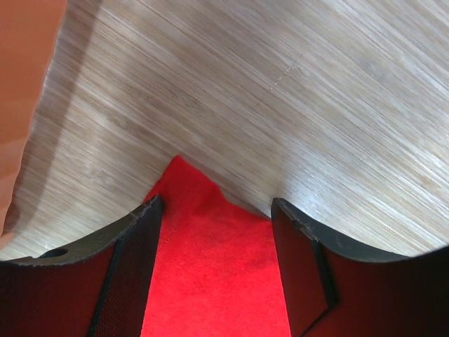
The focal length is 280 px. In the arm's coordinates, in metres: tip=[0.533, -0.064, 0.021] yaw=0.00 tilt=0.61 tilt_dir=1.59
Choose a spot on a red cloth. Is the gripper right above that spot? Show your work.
Red cloth: pixel (215, 287)
Spot straight below the gripper: (219, 202)
Error right in the image ≈ -0.002 m
Error up in the image ≈ -0.057 m
Image right, in the arm's axes = (cos(yaw), sin(yaw)) = (cos(0.00), sin(0.00)) = (1.000, 0.000)
Image up, in the arm's axes = (-sin(yaw), cos(yaw)) = (0.000, 1.000)
Move = error right · image right + error up · image up = -0.002 · (1.000, 0.000) + (-0.057) · (0.000, 1.000) = (-0.002, -0.057) m
Target = tip + move = (0.533, -0.064) + (-0.002, -0.057) = (0.531, -0.121) m
Distance to move = √((-0.002)² + (-0.057)²) = 0.057 m
Lined up (within 0.02 m)? 0.057 ≥ 0.02, so no
